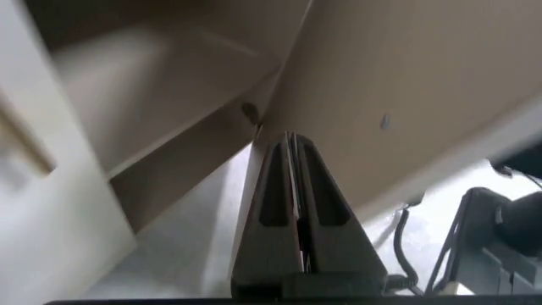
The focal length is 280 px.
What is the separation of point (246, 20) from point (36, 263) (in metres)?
0.463

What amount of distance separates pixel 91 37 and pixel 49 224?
0.944ft

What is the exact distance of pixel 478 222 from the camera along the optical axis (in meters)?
0.442

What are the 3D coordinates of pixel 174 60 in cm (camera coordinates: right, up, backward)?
(-15.1, 14.8, -43.5)

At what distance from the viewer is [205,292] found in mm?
690

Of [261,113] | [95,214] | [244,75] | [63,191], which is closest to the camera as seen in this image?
[63,191]

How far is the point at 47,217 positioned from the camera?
0.892 feet

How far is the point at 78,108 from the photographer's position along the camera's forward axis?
34.9 centimetres

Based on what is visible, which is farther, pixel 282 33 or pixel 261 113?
pixel 261 113

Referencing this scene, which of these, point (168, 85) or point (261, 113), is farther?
point (261, 113)

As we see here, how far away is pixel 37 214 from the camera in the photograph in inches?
10.15

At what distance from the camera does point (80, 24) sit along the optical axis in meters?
0.425

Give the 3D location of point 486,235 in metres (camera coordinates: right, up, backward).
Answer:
(0.343, -0.129, -0.429)

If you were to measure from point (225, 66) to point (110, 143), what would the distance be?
218 mm

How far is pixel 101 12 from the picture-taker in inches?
17.67

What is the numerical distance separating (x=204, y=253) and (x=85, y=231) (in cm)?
41.9

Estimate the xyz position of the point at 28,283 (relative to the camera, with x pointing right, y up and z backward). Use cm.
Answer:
(-29.1, -15.6, -32.9)

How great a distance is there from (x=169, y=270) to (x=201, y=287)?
9.2cm

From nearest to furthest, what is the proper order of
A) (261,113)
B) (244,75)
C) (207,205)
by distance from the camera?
(244,75)
(261,113)
(207,205)

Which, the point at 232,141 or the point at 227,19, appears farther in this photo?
the point at 232,141

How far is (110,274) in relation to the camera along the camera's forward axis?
643 mm

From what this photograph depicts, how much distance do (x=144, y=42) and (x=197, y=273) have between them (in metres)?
0.557

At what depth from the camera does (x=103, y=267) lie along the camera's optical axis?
1.681ft
